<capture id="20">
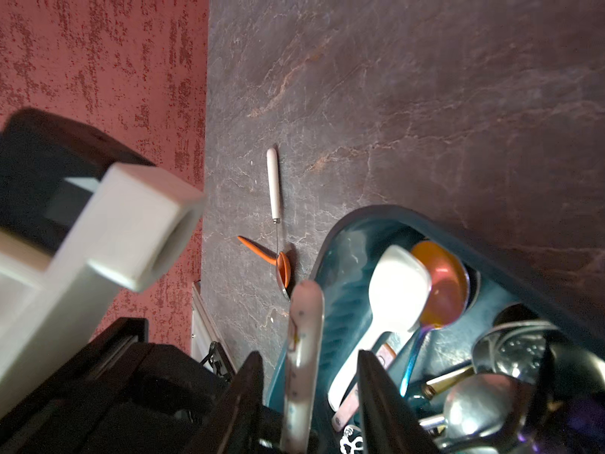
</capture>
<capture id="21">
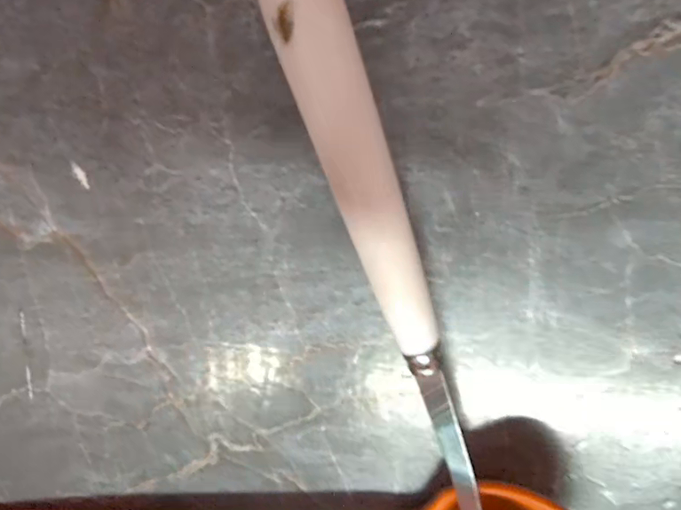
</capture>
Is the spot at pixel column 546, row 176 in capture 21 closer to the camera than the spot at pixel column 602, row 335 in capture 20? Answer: No.
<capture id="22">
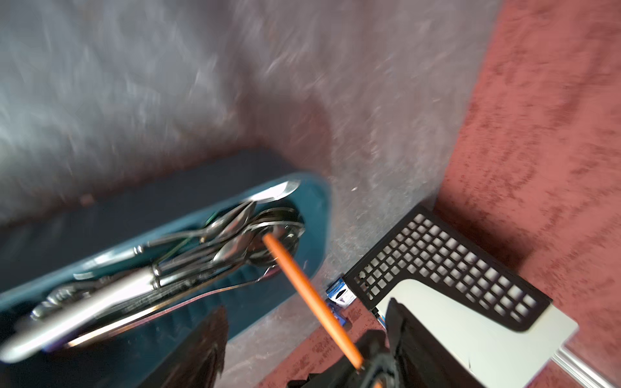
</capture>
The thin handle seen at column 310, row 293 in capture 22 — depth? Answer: 5.3 inches.
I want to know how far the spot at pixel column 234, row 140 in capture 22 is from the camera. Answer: 7.0 inches.
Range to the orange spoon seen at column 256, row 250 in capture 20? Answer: 14.4 inches.
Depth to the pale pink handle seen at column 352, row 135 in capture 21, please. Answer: 4.7 inches.
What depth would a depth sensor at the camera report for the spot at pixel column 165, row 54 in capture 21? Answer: 5.0 inches.
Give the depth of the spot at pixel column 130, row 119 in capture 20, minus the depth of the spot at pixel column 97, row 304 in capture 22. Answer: 14.0 inches.
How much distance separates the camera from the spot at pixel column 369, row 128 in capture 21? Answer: 4.7 inches.
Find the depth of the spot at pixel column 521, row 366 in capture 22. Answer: 14.2 inches.
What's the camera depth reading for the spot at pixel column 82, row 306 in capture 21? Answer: 5.9 inches.
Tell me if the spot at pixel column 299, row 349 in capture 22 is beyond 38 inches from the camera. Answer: No.
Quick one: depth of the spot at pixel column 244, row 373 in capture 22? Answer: 19.4 inches.
